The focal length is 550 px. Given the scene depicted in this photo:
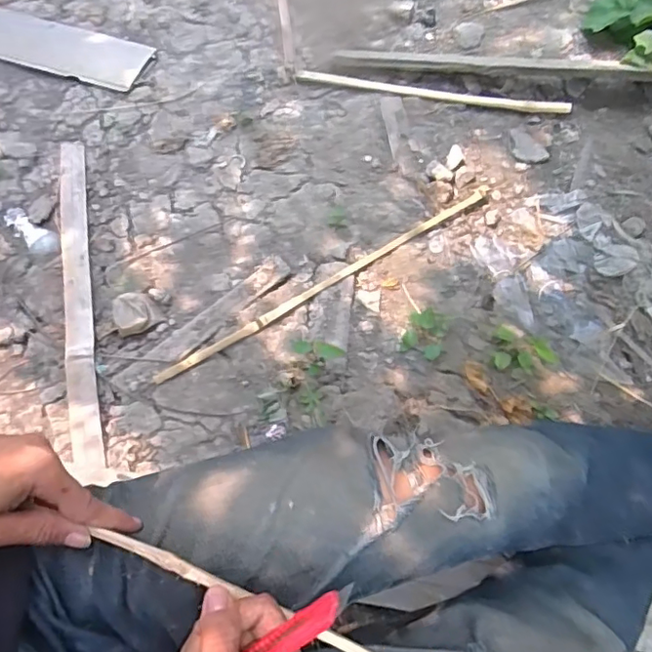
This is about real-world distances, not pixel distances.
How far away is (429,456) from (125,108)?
0.837m

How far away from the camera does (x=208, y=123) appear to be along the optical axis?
3.252 feet

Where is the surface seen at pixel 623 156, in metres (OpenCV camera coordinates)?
(0.518, -0.295, 0.967)

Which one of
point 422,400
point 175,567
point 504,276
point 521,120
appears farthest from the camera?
point 521,120

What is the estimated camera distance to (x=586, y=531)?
0.534m

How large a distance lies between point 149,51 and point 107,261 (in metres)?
0.438

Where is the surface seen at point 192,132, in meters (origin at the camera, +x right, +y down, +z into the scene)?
(-0.236, -0.343, 0.982)

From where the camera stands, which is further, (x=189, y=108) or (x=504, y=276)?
(x=189, y=108)

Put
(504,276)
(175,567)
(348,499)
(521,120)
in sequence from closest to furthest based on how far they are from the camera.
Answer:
1. (175,567)
2. (348,499)
3. (504,276)
4. (521,120)

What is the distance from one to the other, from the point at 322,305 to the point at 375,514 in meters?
0.444

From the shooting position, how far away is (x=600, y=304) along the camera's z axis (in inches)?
34.27

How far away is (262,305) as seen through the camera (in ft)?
2.771

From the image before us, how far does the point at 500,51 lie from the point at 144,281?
2.555ft

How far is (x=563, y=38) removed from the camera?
1.038 metres

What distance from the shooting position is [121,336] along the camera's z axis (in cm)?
81.9

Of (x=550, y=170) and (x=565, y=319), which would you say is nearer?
(x=565, y=319)

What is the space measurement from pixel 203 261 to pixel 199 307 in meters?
0.085

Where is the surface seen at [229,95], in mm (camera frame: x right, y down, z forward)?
(-178, -427, 1026)

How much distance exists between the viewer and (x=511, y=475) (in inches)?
18.53

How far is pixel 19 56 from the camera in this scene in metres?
1.027

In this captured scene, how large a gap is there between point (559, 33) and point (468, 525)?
979mm

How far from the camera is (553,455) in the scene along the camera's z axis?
49.6 cm

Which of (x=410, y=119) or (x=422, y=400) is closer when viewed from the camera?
(x=422, y=400)
